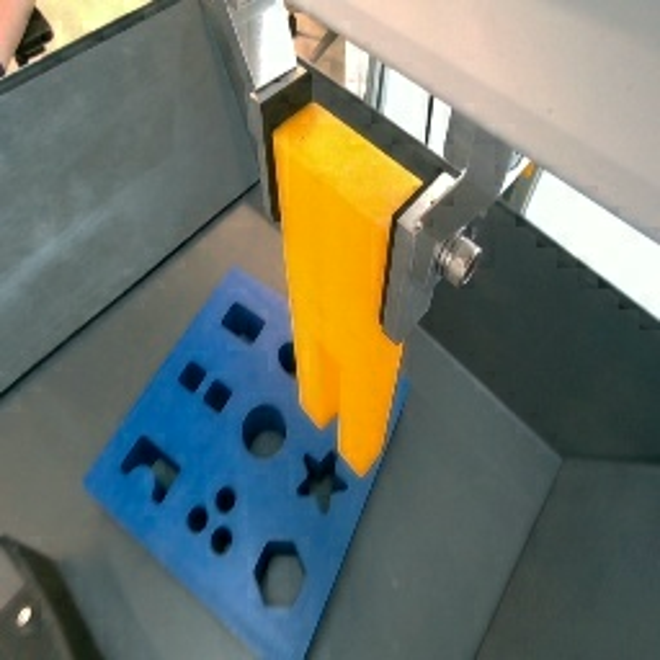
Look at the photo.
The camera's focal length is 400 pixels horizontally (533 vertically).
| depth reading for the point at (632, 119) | 57 mm. |
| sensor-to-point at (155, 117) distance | 528 mm. |
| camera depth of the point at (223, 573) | 335 mm. |
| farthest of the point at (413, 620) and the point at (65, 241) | The point at (65, 241). |
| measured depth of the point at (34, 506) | 402 mm. |
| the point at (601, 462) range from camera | 401 mm. |
